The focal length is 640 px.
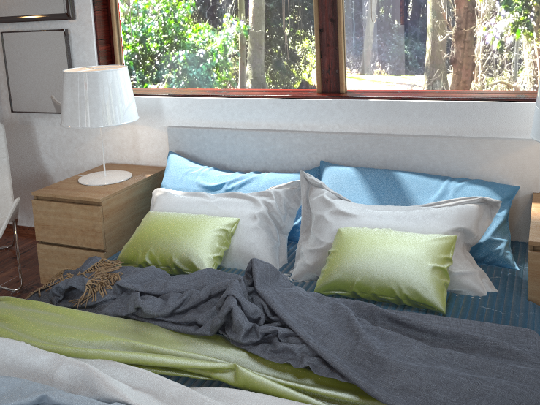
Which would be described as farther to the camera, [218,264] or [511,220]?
[511,220]

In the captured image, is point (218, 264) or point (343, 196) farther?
point (343, 196)

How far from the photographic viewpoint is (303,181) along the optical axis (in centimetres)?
279

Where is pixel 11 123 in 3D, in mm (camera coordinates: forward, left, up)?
(3971, 1637, 494)

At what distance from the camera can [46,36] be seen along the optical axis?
11.9 feet

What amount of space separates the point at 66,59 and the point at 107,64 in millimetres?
235

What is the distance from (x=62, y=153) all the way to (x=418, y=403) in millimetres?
2871

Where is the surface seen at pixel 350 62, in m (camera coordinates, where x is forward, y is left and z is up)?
(3.13, -0.40, 0.70)

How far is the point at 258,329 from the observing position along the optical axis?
6.39 ft

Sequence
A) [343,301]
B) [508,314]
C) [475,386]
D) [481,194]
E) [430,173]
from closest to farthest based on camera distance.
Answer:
[475,386], [343,301], [508,314], [481,194], [430,173]

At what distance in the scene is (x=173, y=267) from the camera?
265 cm

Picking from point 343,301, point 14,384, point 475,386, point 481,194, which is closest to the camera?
point 475,386

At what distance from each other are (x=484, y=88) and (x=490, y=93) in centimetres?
4

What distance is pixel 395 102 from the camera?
297 cm

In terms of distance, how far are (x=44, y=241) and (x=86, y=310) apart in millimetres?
1041

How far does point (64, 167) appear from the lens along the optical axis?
12.8 ft

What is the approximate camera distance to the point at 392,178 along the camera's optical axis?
9.49 feet

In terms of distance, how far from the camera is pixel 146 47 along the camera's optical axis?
3.58 meters

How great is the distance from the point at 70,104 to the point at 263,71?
101cm

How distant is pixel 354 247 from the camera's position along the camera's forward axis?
2.42 m

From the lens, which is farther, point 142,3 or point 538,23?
point 142,3

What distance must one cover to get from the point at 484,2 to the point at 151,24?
1.80m

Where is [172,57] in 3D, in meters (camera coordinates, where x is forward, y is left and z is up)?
(3.53, 0.55, 0.82)
